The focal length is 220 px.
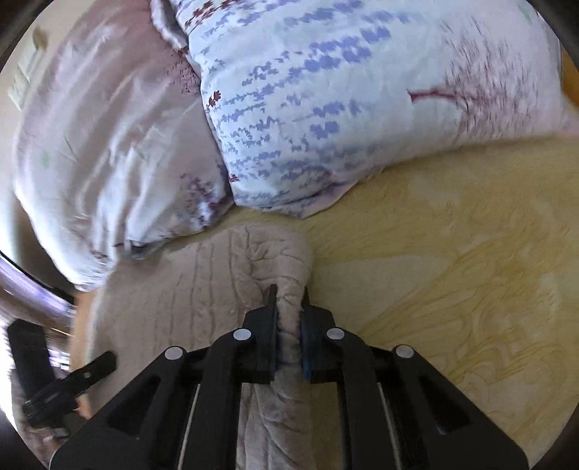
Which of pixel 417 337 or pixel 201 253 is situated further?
pixel 201 253

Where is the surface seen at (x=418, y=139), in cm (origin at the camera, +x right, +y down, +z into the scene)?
(8.5, -6.3, 11.9)

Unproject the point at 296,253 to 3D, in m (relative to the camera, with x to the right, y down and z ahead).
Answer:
(0.005, 0.011, 0.131)

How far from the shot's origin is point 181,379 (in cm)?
6.1

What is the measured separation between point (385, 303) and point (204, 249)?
128 millimetres

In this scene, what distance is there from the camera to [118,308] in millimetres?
158

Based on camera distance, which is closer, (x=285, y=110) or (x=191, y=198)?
(x=285, y=110)

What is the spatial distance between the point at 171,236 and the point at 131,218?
0.051 meters

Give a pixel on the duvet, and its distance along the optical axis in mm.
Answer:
(108,144), 161 mm

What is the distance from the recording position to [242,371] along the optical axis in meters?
0.068

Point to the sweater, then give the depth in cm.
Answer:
[188, 300], 13.2 cm

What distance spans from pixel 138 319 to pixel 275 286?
0.407 feet

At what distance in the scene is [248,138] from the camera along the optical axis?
14.3cm

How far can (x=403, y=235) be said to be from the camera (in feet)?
0.431

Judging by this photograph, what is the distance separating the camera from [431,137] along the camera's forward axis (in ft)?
0.379

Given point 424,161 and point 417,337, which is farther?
point 424,161

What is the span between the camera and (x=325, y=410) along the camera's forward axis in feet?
0.307

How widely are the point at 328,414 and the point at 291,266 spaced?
89mm

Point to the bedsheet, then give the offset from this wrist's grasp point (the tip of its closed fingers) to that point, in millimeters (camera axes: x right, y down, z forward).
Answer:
(452, 289), offset (92, -5, -29)

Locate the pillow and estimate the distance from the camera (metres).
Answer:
[344,101], 0.113 metres

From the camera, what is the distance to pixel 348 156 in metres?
0.136
